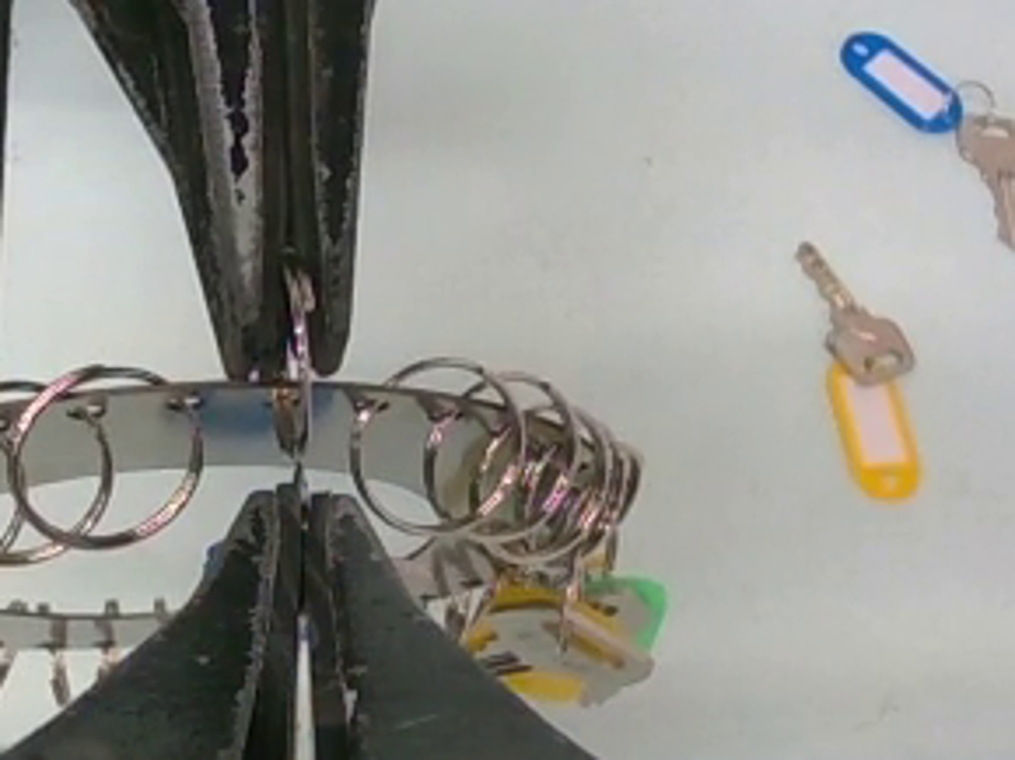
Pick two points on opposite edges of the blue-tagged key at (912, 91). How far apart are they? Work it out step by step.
Real size ≈ 4.8 cm
Edges: (848, 39), (954, 125)
Apparent size = √((954 − 848)² + (125 − 39)²) = 136 px
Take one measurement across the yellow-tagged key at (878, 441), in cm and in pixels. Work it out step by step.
Real size ≈ 3.6 cm
Edges: (865, 387), (893, 499)
Apparent size = √((893 − 865)² + (499 − 387)²) = 115 px
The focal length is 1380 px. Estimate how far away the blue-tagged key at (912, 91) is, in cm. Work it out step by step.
Depth = focal length × real size / apparent size = 1380 × 4.8 / 136 = 48.7 cm
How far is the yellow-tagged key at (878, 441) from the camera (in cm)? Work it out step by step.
Depth = focal length × real size / apparent size = 1380 × 3.6 / 115 = 43.2 cm
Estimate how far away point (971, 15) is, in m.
0.50
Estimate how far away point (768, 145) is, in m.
0.47
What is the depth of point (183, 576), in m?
0.39
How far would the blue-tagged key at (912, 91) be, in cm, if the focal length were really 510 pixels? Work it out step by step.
Depth = focal length × real size / apparent size = 510 × 4.8 / 136 = 18.0 cm
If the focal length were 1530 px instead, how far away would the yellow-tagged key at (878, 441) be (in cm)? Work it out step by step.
Depth = focal length × real size / apparent size = 1530 × 3.6 / 115 = 47.9 cm
